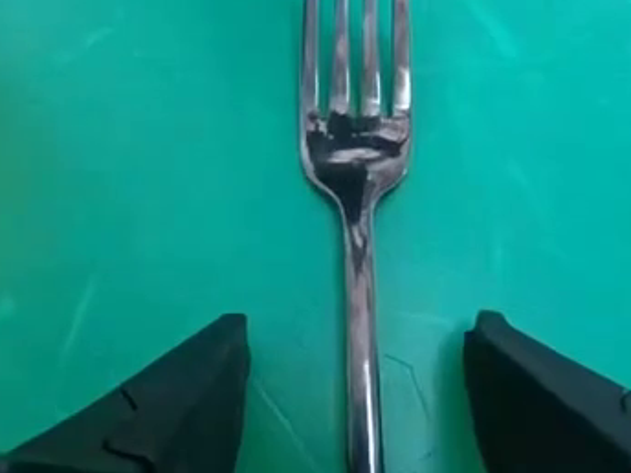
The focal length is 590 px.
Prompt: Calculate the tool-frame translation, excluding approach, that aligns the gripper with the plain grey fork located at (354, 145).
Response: right: 2 mm; up: 30 mm

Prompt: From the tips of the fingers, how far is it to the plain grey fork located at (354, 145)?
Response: 41 mm

